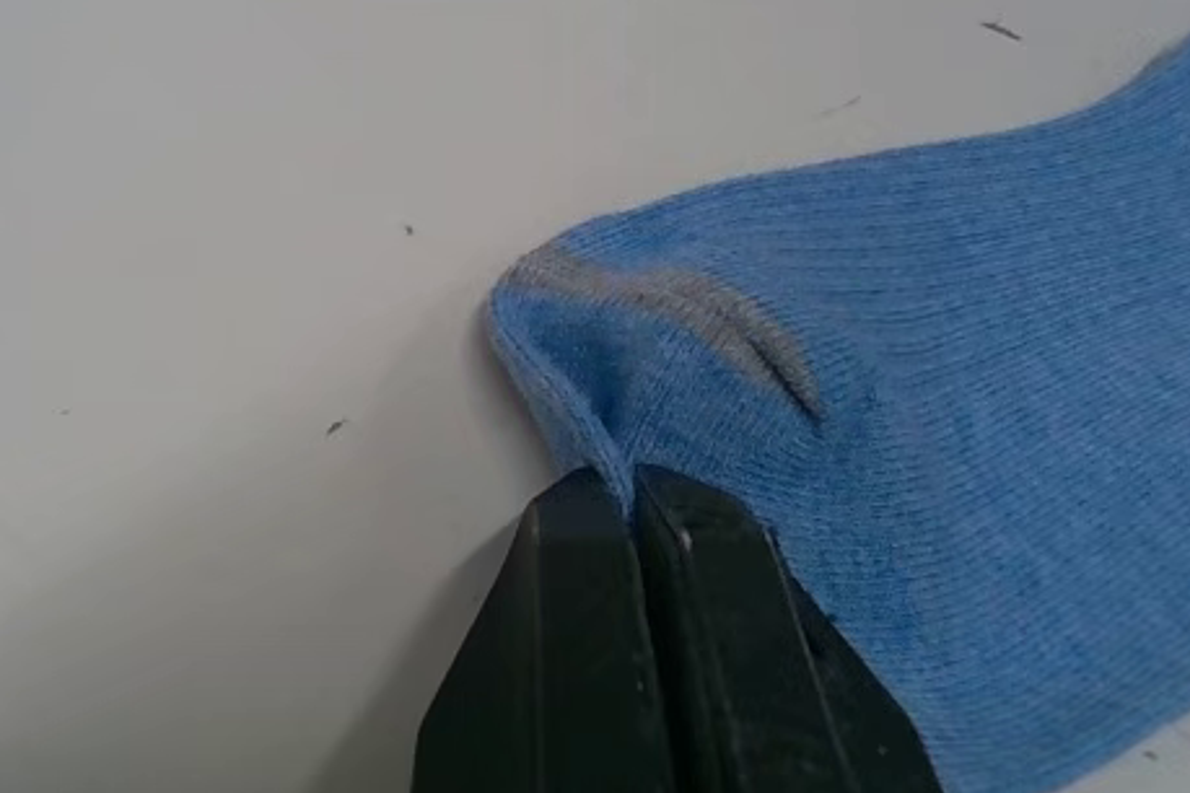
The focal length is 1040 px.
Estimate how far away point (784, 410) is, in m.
0.102
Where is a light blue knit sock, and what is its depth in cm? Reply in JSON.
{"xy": [1027, 377], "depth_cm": 12.1}
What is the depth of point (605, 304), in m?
0.105
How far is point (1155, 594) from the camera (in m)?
0.112
